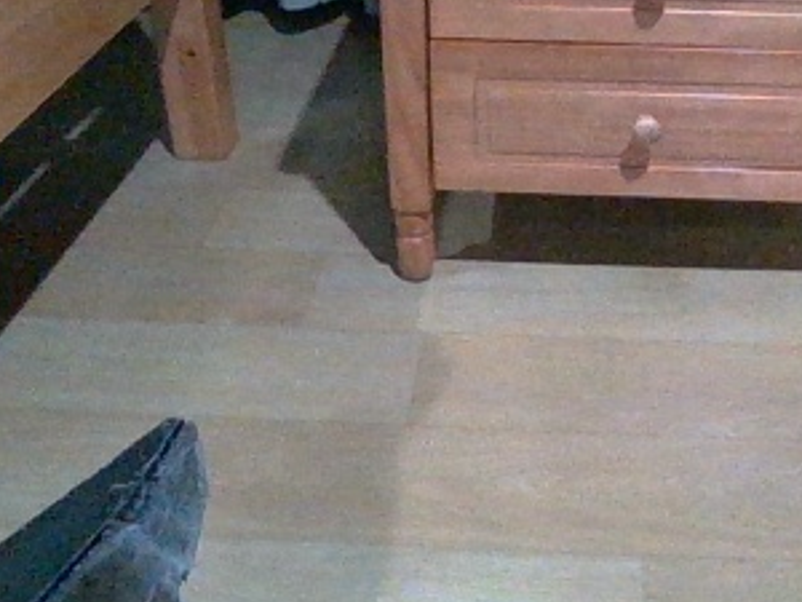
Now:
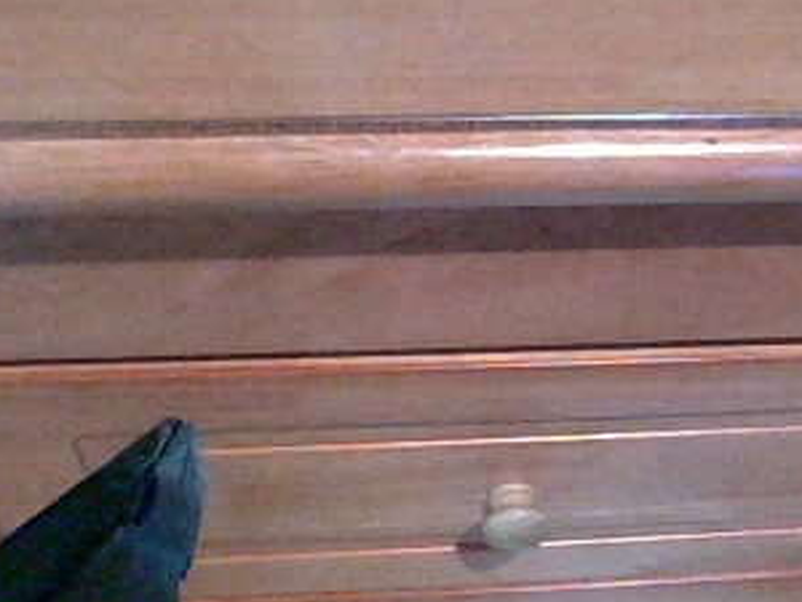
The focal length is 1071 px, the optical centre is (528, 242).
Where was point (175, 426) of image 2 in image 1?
on the gripper
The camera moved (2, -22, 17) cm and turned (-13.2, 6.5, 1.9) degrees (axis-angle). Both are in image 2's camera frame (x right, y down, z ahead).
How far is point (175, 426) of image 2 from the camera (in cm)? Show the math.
Match in image 1: it moves with the camera, so can't triangulate
Estimated depth ≈ 9.8 cm
